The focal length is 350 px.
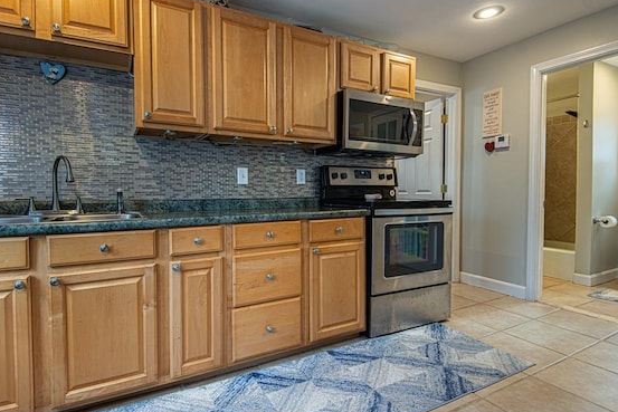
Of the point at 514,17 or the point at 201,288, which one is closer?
the point at 201,288

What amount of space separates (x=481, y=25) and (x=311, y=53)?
59.8 inches

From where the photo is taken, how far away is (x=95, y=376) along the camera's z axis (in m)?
1.47

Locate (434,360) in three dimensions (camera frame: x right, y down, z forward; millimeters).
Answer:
(724, 895, 2042)

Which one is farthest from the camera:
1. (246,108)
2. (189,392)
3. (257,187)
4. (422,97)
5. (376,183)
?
(422,97)

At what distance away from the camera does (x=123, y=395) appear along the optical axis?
62.5 inches

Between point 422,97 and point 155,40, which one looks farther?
point 422,97

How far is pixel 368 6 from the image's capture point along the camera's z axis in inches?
98.6

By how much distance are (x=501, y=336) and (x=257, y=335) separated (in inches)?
65.2

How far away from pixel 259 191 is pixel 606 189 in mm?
3723

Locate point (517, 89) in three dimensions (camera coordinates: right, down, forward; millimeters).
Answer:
(1862, -1038, 3211)

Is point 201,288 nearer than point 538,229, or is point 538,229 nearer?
point 201,288

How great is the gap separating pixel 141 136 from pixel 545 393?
255cm

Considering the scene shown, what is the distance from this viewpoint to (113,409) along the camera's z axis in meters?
1.54

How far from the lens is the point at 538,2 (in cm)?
254

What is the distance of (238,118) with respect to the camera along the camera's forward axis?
2070 millimetres

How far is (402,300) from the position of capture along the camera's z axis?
95.3 inches

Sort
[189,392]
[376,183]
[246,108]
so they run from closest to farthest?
[189,392]
[246,108]
[376,183]

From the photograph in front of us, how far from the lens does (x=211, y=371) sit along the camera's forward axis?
1.77 m

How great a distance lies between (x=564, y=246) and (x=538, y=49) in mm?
2599

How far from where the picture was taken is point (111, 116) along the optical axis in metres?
2.00

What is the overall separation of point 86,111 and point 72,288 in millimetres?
1055

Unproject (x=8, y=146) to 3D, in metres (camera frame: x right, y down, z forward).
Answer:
(-1.55, -0.31, 1.75)
